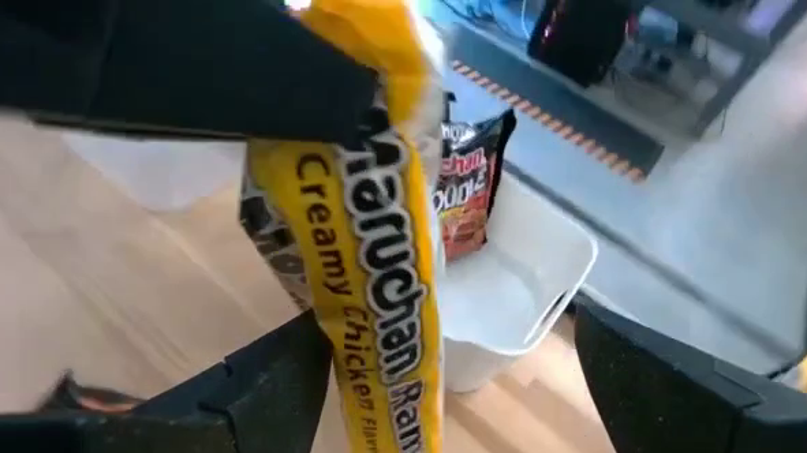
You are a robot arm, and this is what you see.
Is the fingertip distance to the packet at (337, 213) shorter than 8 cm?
yep
